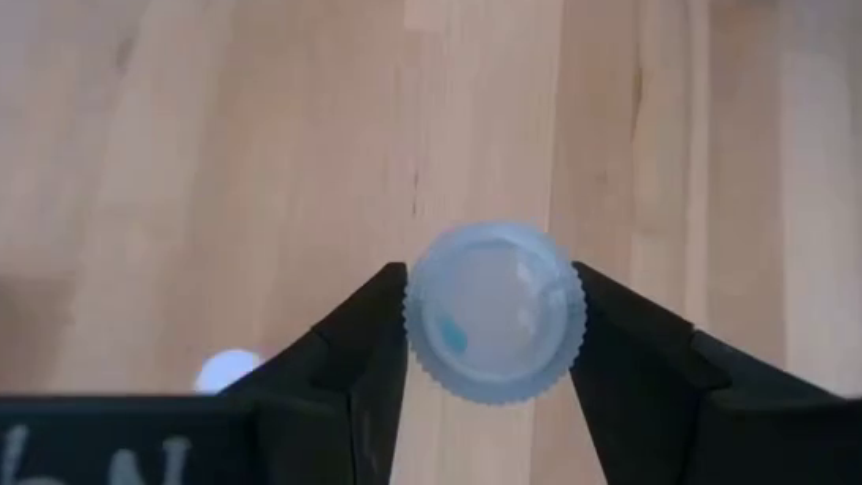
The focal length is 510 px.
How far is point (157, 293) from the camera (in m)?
0.254
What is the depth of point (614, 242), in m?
0.288
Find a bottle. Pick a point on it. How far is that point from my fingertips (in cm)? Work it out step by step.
Where the fingertips would meet: at (479, 289), depth ≈ 10.9 cm
Bottle: at (494, 310), depth ≈ 8.9 cm
Ahead = object depth - fingertip depth = 8.9 - 10.9 = -2.0 cm
Right of the fingertips ≈ 0.1 cm
Down from the fingertips ≈ 0.0 cm
Distance = √(ahead² + right² + down²) = √((-2.0)² + 0.1² + 0.0²) = 2.0 cm
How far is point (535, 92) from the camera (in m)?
0.300
